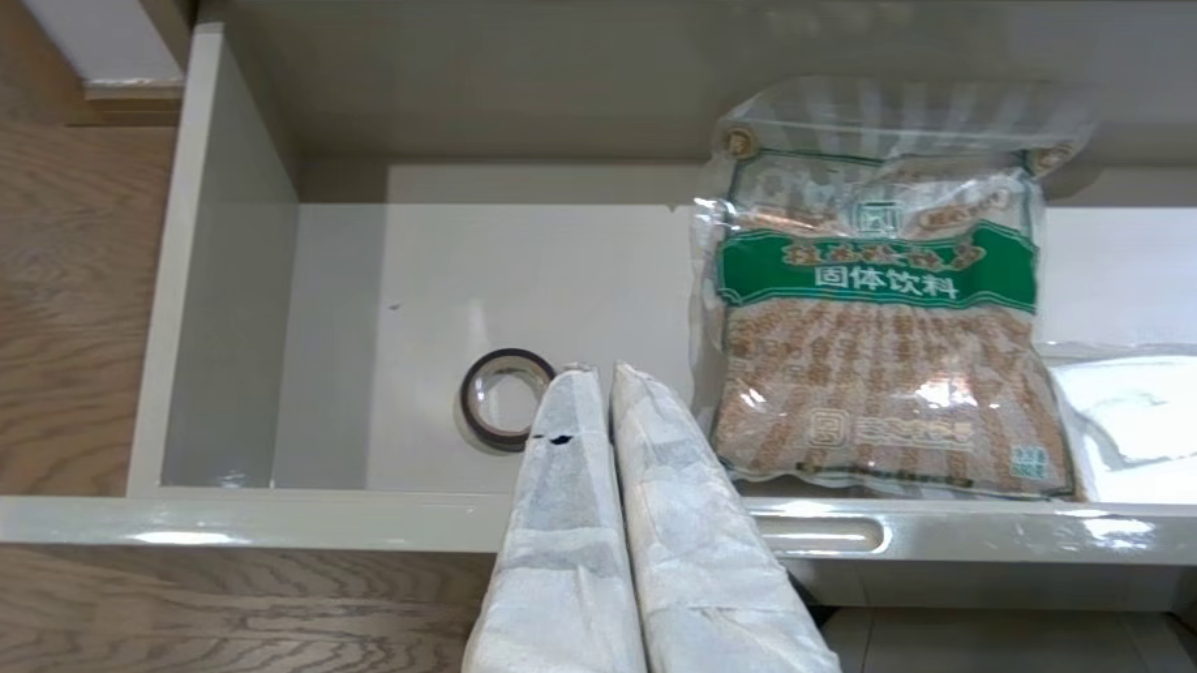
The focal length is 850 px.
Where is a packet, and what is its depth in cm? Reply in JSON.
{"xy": [874, 321], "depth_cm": 51.0}
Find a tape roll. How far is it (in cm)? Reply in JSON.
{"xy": [505, 395], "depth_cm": 56.4}
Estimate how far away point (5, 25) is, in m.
0.98
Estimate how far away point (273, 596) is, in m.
0.94
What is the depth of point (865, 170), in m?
0.55
